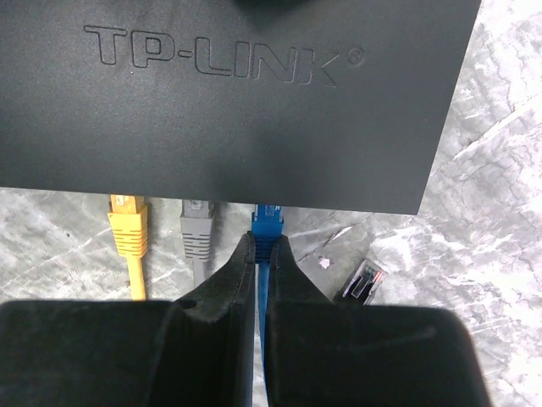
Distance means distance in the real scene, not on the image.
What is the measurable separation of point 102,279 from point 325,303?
15.3cm

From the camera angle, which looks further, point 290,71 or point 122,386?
point 290,71

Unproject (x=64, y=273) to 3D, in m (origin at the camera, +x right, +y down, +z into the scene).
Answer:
(-0.100, 0.034, 0.155)

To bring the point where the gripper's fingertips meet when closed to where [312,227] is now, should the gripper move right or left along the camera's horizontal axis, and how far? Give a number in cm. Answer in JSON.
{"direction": "right", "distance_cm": 2.1}

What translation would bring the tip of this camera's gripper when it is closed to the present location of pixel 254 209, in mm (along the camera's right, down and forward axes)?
(-5, -15, 1)

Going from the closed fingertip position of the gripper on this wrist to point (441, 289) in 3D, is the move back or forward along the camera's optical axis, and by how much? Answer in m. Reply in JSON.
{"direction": "forward", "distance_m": 0.022}

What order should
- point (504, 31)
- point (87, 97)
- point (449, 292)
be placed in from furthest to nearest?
point (449, 292) > point (504, 31) > point (87, 97)

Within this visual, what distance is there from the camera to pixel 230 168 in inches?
4.64

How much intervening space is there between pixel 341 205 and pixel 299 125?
0.034 metres

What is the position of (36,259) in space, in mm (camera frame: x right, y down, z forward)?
(-111, 27, 152)

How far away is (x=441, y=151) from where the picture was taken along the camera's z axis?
0.483 ft

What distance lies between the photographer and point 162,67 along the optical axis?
10.4 centimetres

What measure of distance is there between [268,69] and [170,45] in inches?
1.22

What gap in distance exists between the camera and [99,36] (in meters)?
0.100

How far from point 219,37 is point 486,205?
14.0cm

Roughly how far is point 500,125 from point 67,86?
0.170m

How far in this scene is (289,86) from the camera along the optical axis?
108 millimetres

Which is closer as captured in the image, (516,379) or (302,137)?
(302,137)

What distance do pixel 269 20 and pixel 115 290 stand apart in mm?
137

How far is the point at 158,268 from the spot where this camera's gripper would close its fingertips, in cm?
5.3

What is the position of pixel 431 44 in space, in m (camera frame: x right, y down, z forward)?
(0.050, -0.051, 0.107)

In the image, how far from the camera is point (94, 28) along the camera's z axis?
0.324ft

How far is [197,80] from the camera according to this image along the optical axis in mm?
106

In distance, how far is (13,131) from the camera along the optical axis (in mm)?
109

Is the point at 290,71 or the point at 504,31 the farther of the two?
the point at 504,31

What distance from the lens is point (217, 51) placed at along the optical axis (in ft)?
0.339

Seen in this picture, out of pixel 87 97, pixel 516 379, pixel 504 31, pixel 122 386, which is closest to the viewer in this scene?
pixel 122 386
